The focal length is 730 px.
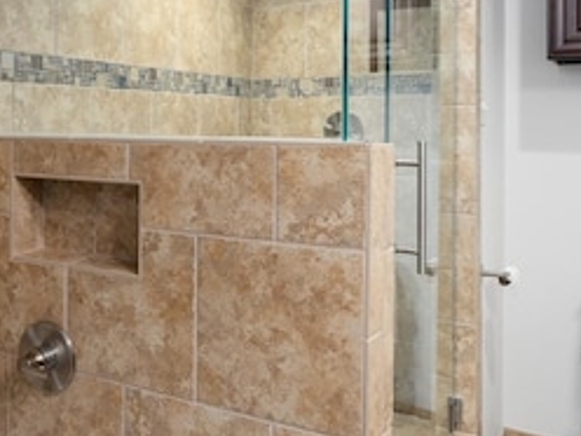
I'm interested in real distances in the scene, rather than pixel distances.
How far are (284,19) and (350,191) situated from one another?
511mm

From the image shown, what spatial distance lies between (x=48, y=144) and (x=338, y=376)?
2.63ft

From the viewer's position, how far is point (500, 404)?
303cm

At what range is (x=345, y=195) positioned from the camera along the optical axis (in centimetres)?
132

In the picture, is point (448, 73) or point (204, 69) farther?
point (448, 73)

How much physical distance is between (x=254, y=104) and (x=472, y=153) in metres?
1.03

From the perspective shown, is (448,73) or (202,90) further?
(448,73)

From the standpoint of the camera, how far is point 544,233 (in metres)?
2.99

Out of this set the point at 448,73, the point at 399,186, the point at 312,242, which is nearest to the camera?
the point at 312,242

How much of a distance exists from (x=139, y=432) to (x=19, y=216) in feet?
1.82

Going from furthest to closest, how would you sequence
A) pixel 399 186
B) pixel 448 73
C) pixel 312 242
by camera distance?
pixel 448 73 > pixel 399 186 > pixel 312 242

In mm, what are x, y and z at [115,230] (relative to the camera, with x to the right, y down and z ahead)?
(-409, 29, 1673)

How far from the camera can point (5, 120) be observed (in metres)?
1.73

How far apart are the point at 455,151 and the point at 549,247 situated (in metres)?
0.83

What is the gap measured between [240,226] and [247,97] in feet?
1.18

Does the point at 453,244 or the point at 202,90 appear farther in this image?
the point at 453,244

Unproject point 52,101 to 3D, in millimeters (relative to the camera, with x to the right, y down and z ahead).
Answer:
(-589, -285, 1717)

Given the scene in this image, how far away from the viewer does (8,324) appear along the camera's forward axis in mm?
1671

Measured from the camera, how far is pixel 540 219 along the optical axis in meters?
2.98

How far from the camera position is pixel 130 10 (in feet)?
5.92

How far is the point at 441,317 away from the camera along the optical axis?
7.75 ft

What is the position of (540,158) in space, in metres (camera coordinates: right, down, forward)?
(0.93, -0.24, 2.96)

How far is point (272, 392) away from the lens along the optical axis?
142 centimetres
